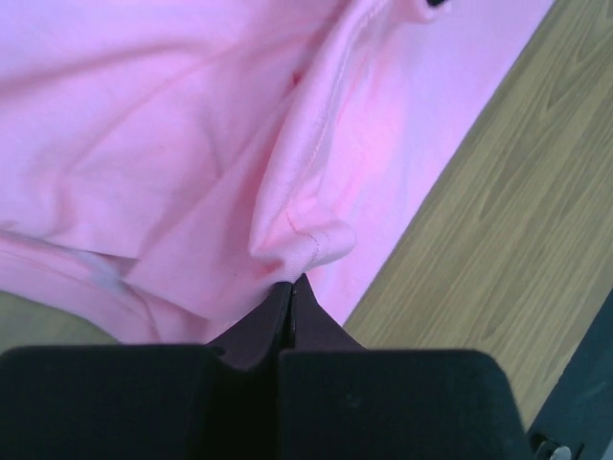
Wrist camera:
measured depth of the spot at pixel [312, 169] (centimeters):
18.4
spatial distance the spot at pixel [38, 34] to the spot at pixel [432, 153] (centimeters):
20.6
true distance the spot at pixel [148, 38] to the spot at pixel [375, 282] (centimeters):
17.6
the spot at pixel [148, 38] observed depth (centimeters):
15.8
